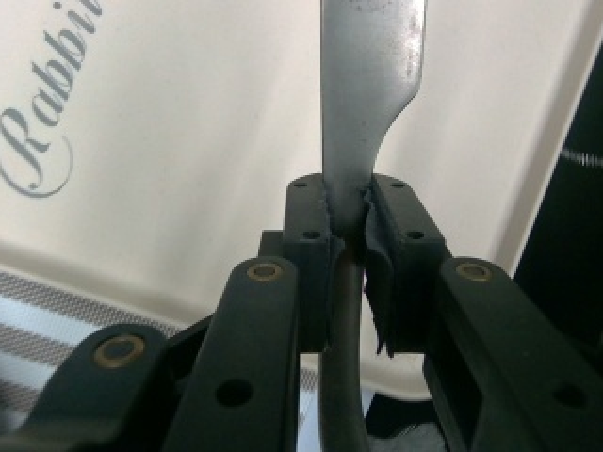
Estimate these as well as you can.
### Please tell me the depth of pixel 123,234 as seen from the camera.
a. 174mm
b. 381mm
a

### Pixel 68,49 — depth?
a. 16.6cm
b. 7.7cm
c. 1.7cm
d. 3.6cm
a

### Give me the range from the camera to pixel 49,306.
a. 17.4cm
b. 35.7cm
a

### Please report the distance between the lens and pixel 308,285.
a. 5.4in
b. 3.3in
b

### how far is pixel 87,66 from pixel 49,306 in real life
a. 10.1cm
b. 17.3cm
a

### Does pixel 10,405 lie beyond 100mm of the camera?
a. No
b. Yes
b

